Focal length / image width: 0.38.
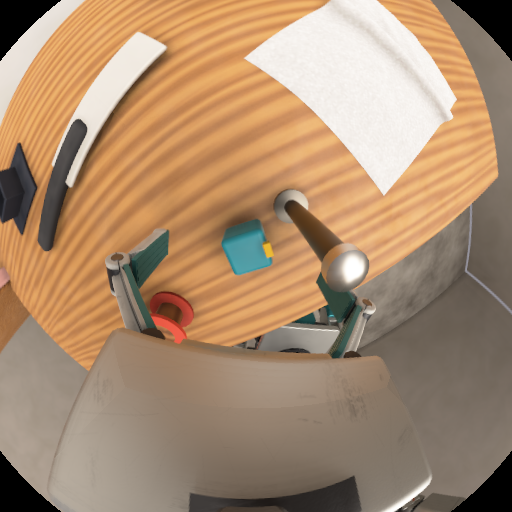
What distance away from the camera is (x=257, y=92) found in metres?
0.141

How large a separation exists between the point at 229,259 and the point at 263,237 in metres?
0.037

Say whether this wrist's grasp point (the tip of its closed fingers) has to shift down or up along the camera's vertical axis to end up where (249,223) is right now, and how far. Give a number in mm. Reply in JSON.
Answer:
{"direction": "up", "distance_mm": 33}

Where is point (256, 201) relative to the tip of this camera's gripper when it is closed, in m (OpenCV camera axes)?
(0.008, -0.057, 0.021)

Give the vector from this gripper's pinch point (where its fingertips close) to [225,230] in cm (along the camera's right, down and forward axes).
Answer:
(-2.4, -2.8, 2.5)

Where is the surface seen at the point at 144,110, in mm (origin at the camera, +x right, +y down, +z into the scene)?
(-117, -153, 139)

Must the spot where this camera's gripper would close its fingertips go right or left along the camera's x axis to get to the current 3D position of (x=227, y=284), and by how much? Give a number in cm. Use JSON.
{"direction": "left", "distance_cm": 2.8}

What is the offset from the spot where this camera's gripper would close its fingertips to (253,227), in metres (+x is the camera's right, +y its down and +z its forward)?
(0.006, -0.027, 0.002)

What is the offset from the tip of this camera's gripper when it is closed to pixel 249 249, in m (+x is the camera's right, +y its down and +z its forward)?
(0.002, -0.007, 0.001)

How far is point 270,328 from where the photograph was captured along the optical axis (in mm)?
278

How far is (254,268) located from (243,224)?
1.81 inches

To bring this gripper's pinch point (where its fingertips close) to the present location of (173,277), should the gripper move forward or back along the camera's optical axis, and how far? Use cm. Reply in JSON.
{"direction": "forward", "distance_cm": 5.9}

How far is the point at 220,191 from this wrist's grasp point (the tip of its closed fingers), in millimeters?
74

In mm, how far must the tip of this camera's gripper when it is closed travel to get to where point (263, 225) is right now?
50

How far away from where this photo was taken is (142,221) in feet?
0.642

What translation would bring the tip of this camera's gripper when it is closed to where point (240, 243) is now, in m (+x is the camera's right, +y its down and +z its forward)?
(-0.006, -0.012, -0.002)

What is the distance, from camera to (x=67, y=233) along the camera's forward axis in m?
0.192

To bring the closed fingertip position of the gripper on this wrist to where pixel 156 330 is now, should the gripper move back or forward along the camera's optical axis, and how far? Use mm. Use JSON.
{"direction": "back", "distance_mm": 119}

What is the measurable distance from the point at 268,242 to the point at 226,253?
0.040 metres

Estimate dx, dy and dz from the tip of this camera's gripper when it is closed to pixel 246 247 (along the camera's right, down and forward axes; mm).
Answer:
(-1, -9, 0)
